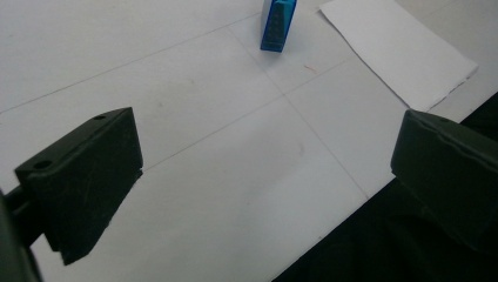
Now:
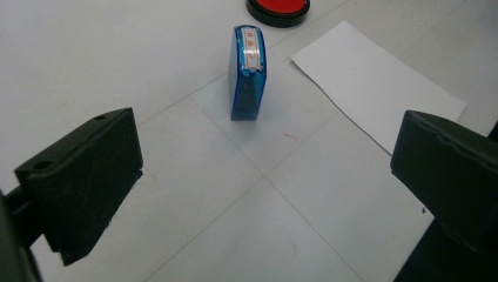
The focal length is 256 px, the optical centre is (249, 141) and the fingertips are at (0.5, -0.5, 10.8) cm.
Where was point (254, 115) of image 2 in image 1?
[280, 47]
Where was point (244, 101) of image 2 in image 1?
[274, 30]
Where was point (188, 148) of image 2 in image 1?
[222, 65]
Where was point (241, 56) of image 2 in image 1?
out of view
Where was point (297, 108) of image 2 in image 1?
[319, 48]
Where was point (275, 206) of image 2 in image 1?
[290, 117]
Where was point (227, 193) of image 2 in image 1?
[250, 101]
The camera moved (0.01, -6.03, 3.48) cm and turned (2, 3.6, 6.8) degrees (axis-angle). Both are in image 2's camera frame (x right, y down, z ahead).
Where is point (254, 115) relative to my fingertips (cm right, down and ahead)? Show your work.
In image 1: (280, 47)
Lens distortion: small
With the camera's turn undone = (280, 47) rotated by (-2, -3.6, -6.8) degrees = (253, 55)
Parallax in y = 55 - 115 = -60 px
Pixels from centre = 55 - 141 = -86 px
Depth = (focal length · move down - pixels from centre · move ahead) / parallax = (256 · (-6.03) - (-86) · 3.48) / (-60) = (-1543.68 - (-299.28)) / (-60) = -1244.4 / (-60) = 20.7 cm
Right of the camera = (x - centre x) · depth / focal length = (254 - 249) · 20.7 / 256 = 0.4 cm
Down from the camera = (y - centre y) · depth / focal length = (115 - 141) · 20.7 / 256 = -2.1 cm
Offset = (right, down, depth) - fingertips = (0.4, -2.1, 20.7) - (0.5, -0.5, 10.8) = (-0.1, -1.6, 9.9) cm
Between the fingers? no
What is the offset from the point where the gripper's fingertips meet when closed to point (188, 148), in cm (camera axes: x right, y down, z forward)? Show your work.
In image 1: (222, 65)
Lens distortion: small
With the camera's turn undone = (222, 65) rotated by (-2, -3.6, -6.8) degrees = (198, 79)
Parallax in y = 79 - 148 = -69 px
Pixels from centre = 79 - 141 = -62 px
Depth = (focal length · move down - pixels from centre · move ahead) / parallax = (256 · (-6.03) - (-62) · 3.48) / (-69) = (-1543.68 - (-215.76)) / (-69) = -1327.92 / (-69) = 19.2 cm
Right of the camera = (x - centre x) · depth / focal length = (188 - 249) · 19.2 / 256 = -4.6 cm
Down from the camera = (y - centre y) · depth / focal length = (148 - 141) · 19.2 / 256 = 0.5 cm
Offset = (right, down, depth) - fingertips = (-4.6, 0.5, 19.2) - (0.5, -0.5, 10.8) = (-5.1, 1.0, 8.4) cm
Between the fingers? no
